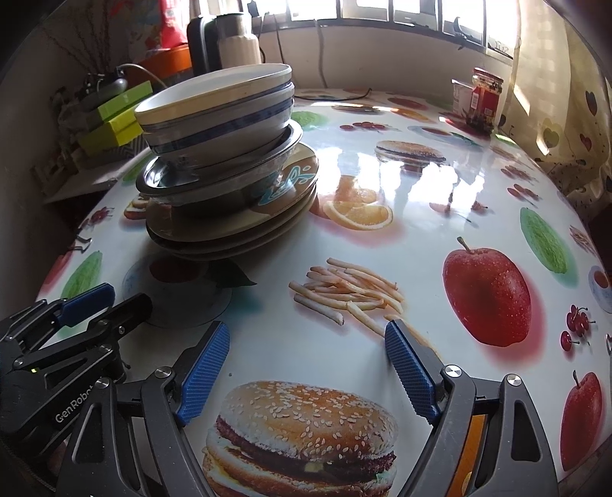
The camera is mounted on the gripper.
(1) Less than 40 cm between the lens and the spot at [118, 251]?
Solution: Yes
(2) Verify: the spot at [199, 117] has smaller depth from the camera than the spot at [254, 225].
Solution: Yes
(3) From this vantage point, how far off is the spot at [374, 384]? Answer in a sentence.
Solution: The spot at [374, 384] lies at roughly 10.2 cm from the camera.
(4) Tell me the distance between the camera and the spot at [407, 220]. Answer in a sentence.
Solution: Looking through the camera, the spot at [407, 220] is about 17.1 cm away.
(5) Given the spot at [345, 376] and the spot at [418, 165], return the one farther from the camera. Answer in a sentence.
Solution: Of the spot at [345, 376] and the spot at [418, 165], the more distant from the viewpoint is the spot at [418, 165].
(6) Tell me how far it is between the spot at [418, 165] and the spot at [199, 117]. Answer in a sentence.
Solution: The actual distance between the spot at [418, 165] and the spot at [199, 117] is close to 22.4 cm.
